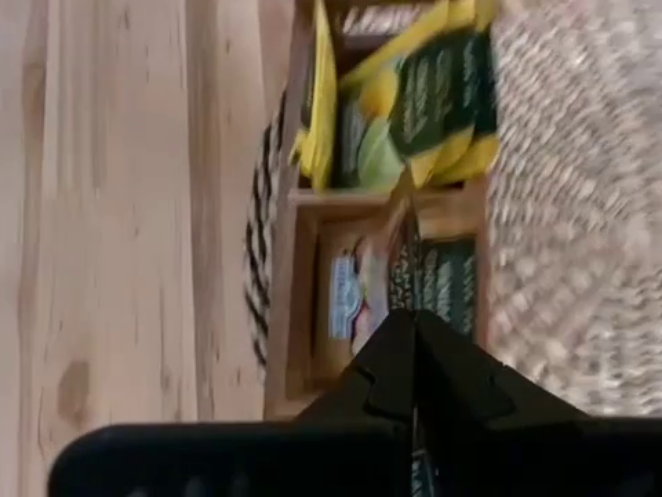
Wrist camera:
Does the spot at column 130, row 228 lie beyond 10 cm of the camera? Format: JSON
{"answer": true}
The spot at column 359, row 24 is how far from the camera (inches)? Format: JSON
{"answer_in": 7.0}
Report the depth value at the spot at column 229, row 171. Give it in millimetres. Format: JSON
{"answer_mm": 242}
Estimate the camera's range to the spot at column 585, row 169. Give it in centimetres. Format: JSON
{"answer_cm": 19.7}
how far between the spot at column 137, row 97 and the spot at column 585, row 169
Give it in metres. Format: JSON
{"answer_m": 0.242}
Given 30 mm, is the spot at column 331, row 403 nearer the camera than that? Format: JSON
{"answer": false}
